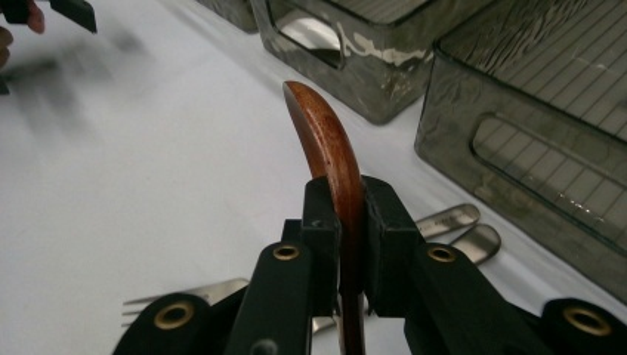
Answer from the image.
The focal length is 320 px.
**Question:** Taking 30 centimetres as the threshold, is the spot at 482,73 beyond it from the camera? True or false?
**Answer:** False.

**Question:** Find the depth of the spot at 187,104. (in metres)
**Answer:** 0.271

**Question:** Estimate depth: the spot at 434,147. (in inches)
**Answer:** 7.4

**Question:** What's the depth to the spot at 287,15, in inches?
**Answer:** 9.1

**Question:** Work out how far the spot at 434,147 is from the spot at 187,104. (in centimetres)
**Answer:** 20.1

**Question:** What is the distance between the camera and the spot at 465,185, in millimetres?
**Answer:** 186

